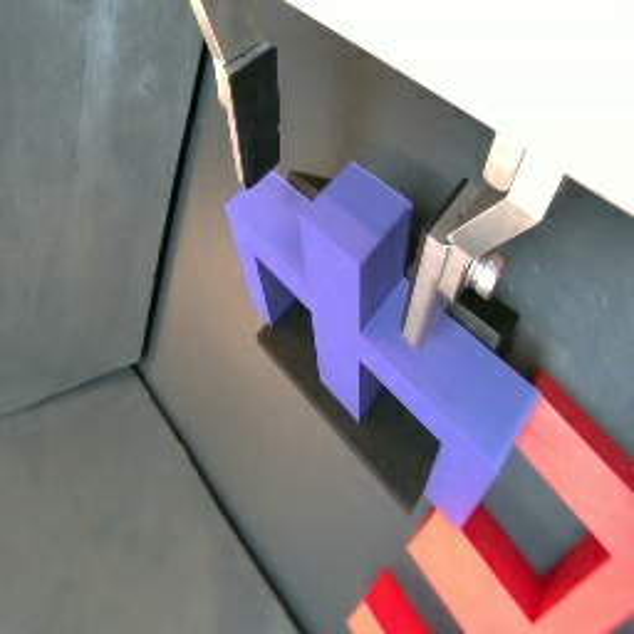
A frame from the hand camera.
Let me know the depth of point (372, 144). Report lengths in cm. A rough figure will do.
Maybe 23 cm.

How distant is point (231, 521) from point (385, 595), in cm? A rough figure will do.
About 16 cm.

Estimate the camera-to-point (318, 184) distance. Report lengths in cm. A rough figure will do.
The depth is 21 cm.

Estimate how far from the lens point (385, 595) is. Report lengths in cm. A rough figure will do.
About 23 cm.

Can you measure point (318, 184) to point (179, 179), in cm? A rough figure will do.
Around 18 cm.

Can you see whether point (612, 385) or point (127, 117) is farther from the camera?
point (127, 117)

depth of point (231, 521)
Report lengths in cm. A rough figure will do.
Around 34 cm.

